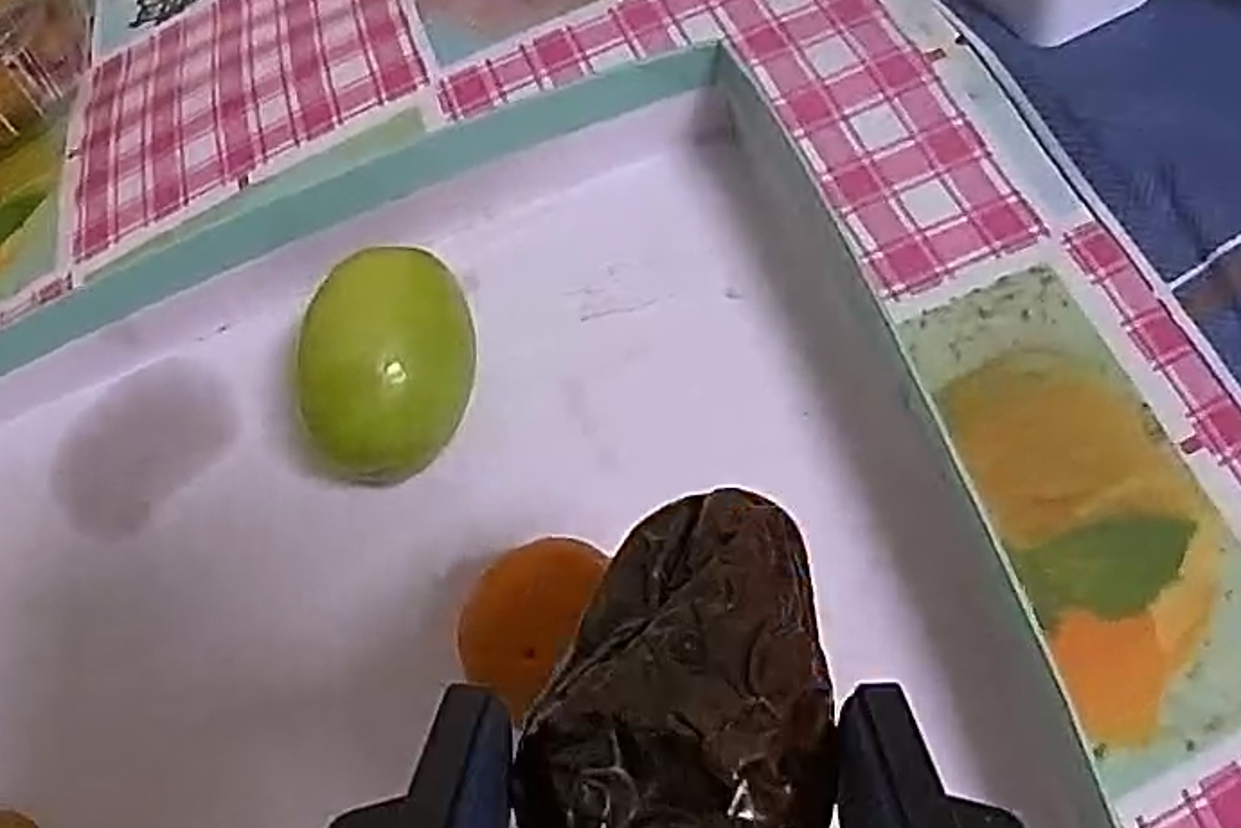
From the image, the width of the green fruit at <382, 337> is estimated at 3.8 cm.
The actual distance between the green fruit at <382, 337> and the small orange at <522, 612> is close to 6.6 cm.
